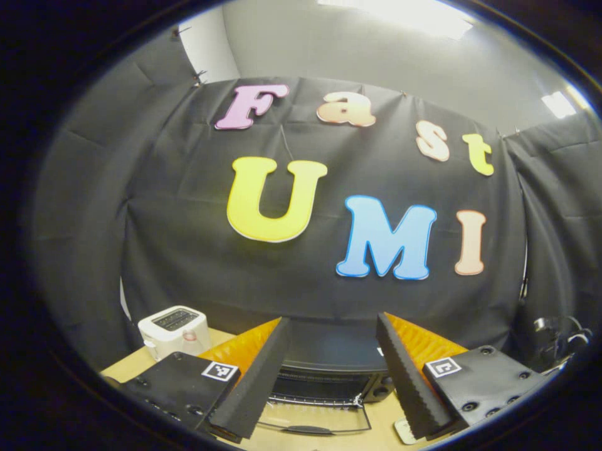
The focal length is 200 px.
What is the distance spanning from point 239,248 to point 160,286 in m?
0.430

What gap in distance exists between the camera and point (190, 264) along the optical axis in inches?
26.25

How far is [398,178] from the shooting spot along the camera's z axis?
687 mm

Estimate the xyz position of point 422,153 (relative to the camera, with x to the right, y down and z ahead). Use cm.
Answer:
(51.6, -36.0, 69.9)

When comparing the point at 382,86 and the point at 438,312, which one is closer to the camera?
the point at 438,312

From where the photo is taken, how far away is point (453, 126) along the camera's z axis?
71.2 centimetres

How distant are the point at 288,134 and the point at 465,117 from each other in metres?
1.057

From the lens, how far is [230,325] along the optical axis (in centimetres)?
65.1

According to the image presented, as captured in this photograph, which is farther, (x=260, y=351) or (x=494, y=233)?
(x=494, y=233)

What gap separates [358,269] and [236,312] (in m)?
0.483

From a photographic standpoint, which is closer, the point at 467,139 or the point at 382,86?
the point at 467,139

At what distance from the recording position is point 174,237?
673 millimetres

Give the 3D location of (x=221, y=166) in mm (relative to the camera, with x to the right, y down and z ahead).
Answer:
(-320, -263, 722)

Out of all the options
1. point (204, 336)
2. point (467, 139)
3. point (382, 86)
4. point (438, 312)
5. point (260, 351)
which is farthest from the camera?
point (382, 86)

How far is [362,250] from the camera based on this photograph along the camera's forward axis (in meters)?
0.656

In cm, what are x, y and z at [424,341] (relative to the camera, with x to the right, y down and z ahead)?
(7.1, 8.0, 8.4)

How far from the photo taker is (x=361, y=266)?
65.1 cm

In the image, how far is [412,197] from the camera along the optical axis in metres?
0.677

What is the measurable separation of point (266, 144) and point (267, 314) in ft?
2.398

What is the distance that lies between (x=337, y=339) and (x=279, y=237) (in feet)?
1.320

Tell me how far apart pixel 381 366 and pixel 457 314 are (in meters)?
0.602

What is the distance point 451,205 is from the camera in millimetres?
664

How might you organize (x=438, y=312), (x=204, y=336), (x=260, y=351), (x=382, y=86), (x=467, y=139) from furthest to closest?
(x=382, y=86) > (x=467, y=139) > (x=438, y=312) > (x=204, y=336) > (x=260, y=351)
